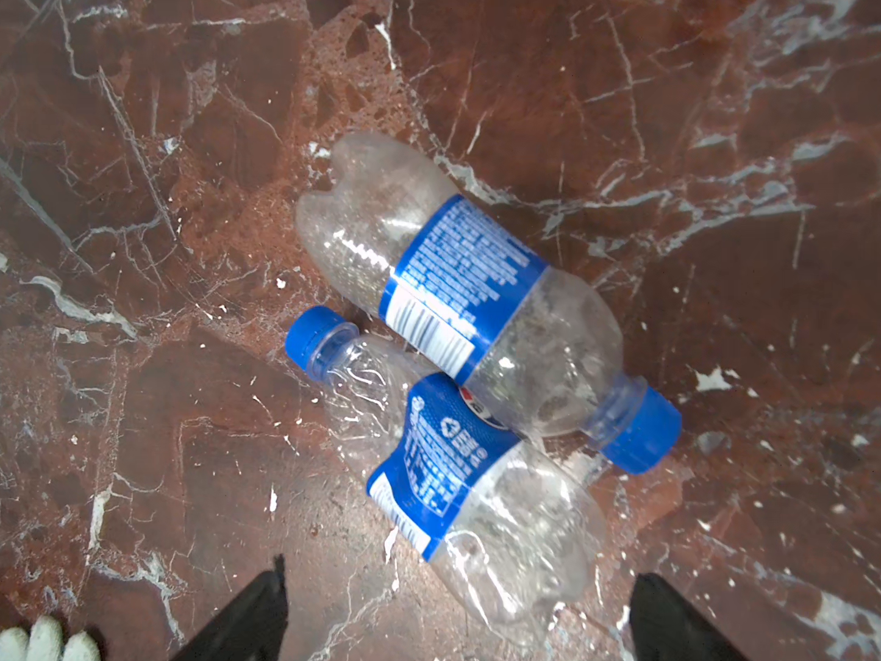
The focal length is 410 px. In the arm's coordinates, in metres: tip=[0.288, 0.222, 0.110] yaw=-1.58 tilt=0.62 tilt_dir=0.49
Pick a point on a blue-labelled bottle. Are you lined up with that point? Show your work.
Blue-labelled bottle: pixel (506, 527)
Going straight down, the gripper lands at: (494, 525)
Error right in the image ~ 0.005 m
Error up in the image ~ 0.000 m
Image right, in the arm's axes = (cos(yaw), sin(yaw)) = (cos(-1.58), sin(-1.58)) = (-0.009, -1.000)
Image up, in the arm's axes = (-sin(yaw), cos(yaw)) = (1.000, -0.009)
Move = error right * image right + error up * image up = 0.005 * (-0.009, -1.000) + 0.000 * (1.000, -0.009) = (0.000, -0.005) m
Goal = tip + move = (0.288, 0.222) + (0.000, -0.005) = (0.288, 0.217) m
Distance to move = sqrt(0.000**2 + (-0.005)**2) = 0.005 m
Lined up (within 0.02 m)? 0.005 < 0.02, so yes
